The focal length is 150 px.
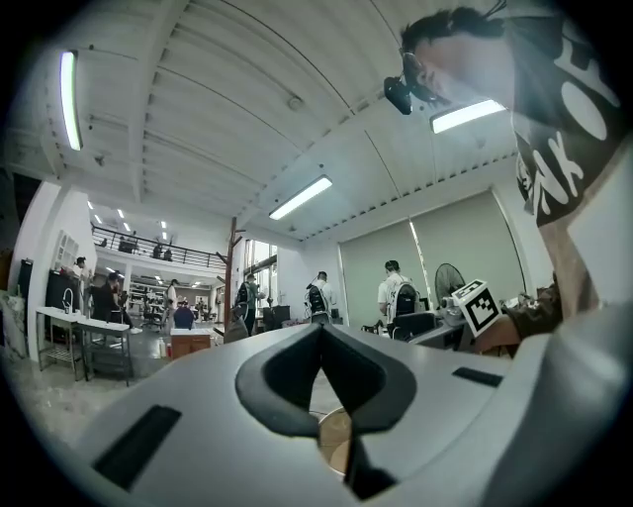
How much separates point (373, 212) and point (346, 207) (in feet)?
2.067

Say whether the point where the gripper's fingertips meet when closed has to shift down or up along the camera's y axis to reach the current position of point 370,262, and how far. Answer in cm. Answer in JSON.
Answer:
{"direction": "down", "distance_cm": 17.3}

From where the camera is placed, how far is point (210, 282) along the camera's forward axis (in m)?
6.532

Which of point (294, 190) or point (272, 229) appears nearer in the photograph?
point (294, 190)

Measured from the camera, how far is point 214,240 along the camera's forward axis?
253.21 inches

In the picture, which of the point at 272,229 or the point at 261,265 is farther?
the point at 261,265

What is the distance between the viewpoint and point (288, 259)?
455.8cm

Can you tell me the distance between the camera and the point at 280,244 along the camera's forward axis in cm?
373.5

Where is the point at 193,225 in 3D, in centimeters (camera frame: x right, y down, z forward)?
(-229.9, -50.4, 227.0)

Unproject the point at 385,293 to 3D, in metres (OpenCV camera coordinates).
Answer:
(0.804, 0.491, 1.659)

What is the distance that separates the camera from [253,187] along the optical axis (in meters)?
2.107

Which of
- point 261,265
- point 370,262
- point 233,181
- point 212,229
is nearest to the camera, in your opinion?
point 233,181

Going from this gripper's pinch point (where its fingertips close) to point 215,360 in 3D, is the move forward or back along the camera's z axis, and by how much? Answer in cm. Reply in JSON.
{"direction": "back", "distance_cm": 5.2}

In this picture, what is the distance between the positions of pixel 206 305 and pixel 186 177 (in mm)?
6993

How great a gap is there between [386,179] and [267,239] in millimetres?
2803

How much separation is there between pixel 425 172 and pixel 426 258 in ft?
5.001

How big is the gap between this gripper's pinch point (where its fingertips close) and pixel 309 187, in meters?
1.871

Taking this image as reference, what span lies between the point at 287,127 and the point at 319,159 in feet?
1.970

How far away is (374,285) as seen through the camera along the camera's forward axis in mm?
3010

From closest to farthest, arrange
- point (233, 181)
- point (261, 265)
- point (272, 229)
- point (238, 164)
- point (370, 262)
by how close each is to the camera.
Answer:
point (238, 164), point (233, 181), point (370, 262), point (272, 229), point (261, 265)

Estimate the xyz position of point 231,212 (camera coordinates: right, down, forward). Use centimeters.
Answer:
(-166.3, -77.8, 261.0)

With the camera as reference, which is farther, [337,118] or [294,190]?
[294,190]

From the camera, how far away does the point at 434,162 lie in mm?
1757

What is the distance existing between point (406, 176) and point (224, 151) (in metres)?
2.680

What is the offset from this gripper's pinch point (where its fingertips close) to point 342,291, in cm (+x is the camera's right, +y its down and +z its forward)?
(56.5, 84.9, 323.9)

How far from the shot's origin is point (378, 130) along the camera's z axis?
136.5 cm

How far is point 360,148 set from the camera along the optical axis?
161.0 centimetres
